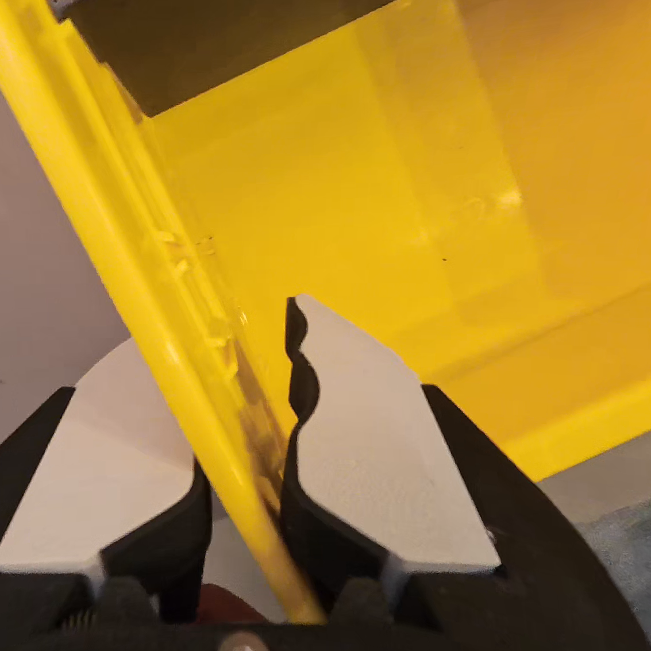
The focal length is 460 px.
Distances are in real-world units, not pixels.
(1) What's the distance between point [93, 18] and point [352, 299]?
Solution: 11.6 cm
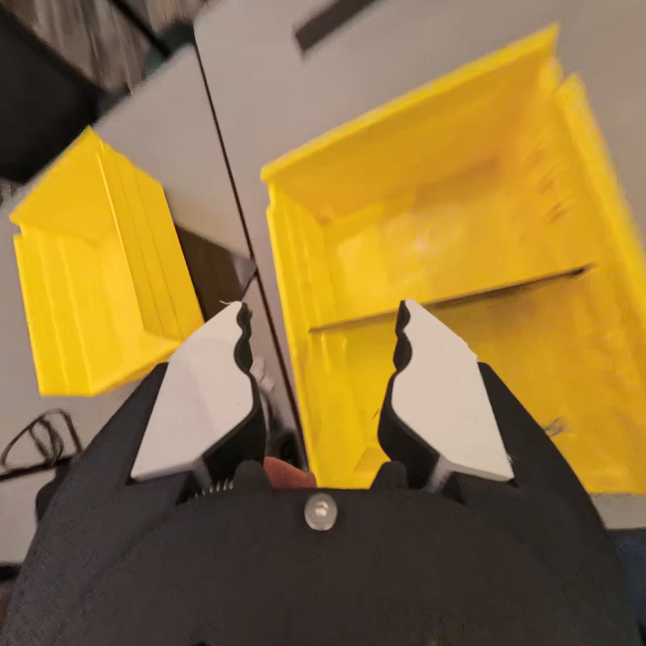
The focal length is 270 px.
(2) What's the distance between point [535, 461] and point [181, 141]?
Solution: 55.0 cm
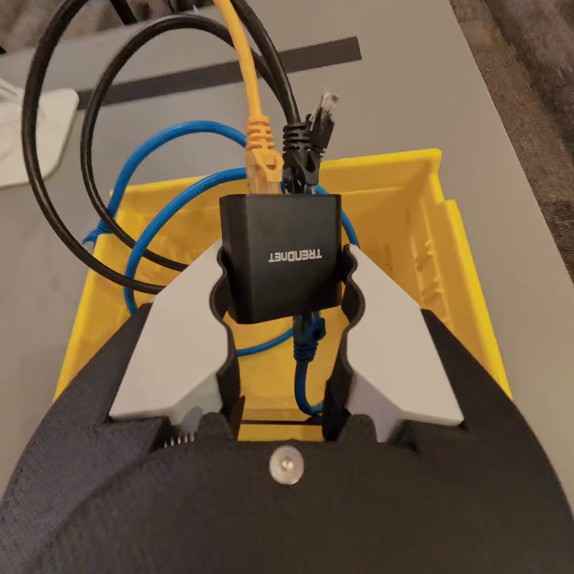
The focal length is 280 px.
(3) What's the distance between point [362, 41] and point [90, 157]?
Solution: 36.9 cm
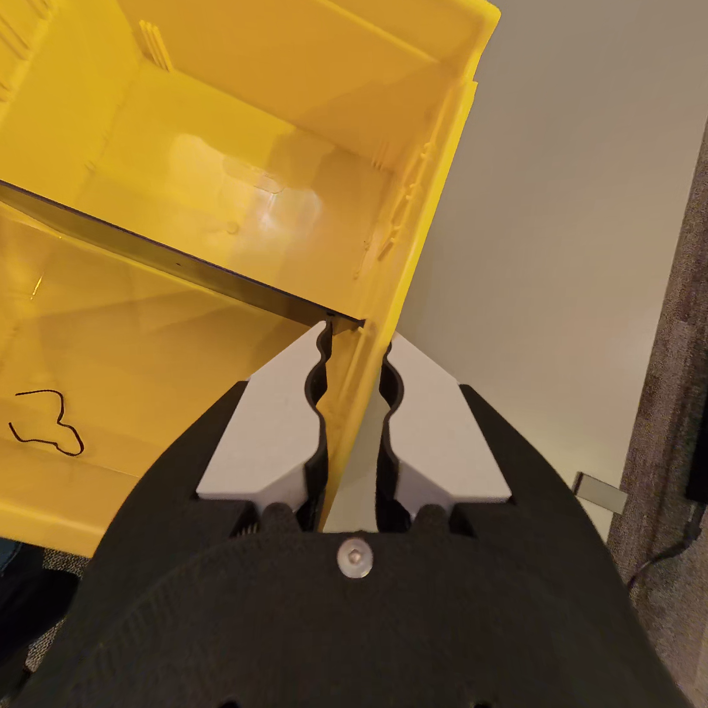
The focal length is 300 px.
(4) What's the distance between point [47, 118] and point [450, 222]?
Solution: 25.2 cm
